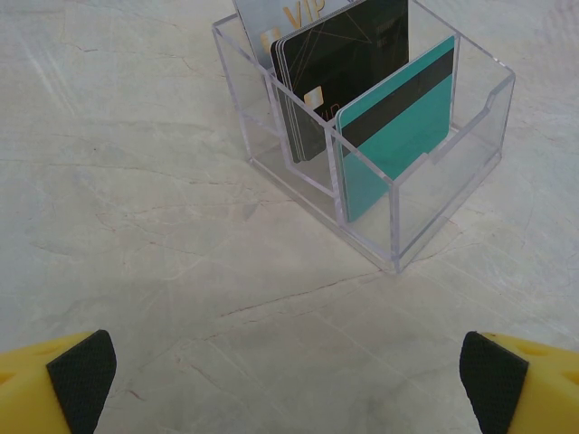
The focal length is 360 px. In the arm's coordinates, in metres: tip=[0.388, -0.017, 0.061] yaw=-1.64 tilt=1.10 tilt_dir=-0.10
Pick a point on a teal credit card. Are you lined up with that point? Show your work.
Teal credit card: pixel (399, 121)
Going straight down, the gripper lands at: (280, 388)
Error right in the image ≈ 0.051 m
Error up in the image ≈ 0.101 m
Image right, in the arm's axes = (cos(yaw), sin(yaw)) = (cos(-1.64), sin(-1.64)) = (-0.069, -0.998)
Image up, in the arm's axes = (-sin(yaw), cos(yaw)) = (0.998, -0.069)
Move = error right × image right + error up × image up = 0.051 × (-0.069, -0.998) + 0.101 × (0.998, -0.069) = (0.097, -0.058) m
Target = tip + move = (0.388, -0.017) + (0.097, -0.058) = (0.485, -0.075) m
Distance to move = √(0.097² + (-0.058)²) = 0.113 m
Lined up (within 0.02 m)? 0.113 ≥ 0.02, so no
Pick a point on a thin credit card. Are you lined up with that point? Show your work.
Thin credit card: pixel (335, 59)
Going straight down, the gripper lands at: (280, 388)
Error right in the image ≈ 0.021 m
Error up in the image ≈ 0.120 m
Image right, in the arm's axes = (cos(yaw), sin(yaw)) = (cos(-1.64), sin(-1.64)) = (-0.069, -0.998)
Image up, in the arm's axes = (-sin(yaw), cos(yaw)) = (0.998, -0.069)
Move = error right × image right + error up × image up = 0.021 × (-0.069, -0.998) + 0.120 × (0.998, -0.069) = (0.118, -0.029) m
Target = tip + move = (0.388, -0.017) + (0.118, -0.029) = (0.506, -0.046) m
Distance to move = √(0.118² + (-0.029)²) = 0.122 m
Lined up (within 0.02 m)? 0.122 ≥ 0.02, so no
